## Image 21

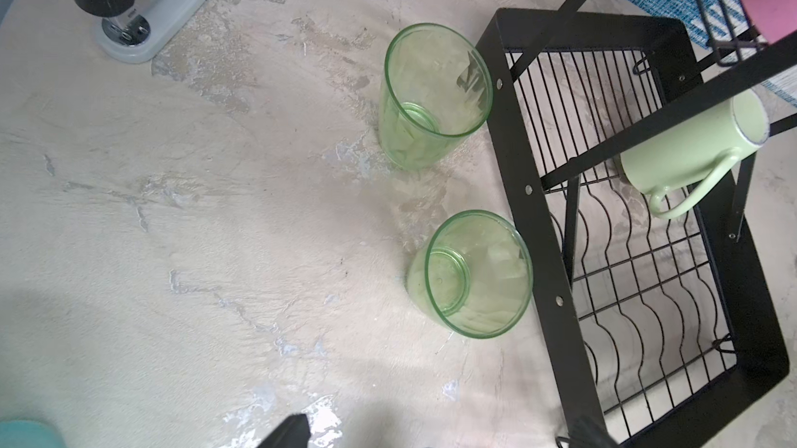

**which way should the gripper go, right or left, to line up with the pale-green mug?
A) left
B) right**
B

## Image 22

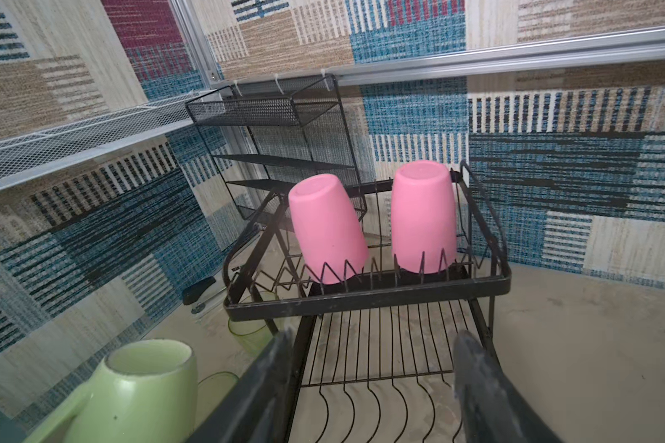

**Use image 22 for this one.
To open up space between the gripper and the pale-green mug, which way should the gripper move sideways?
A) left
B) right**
B

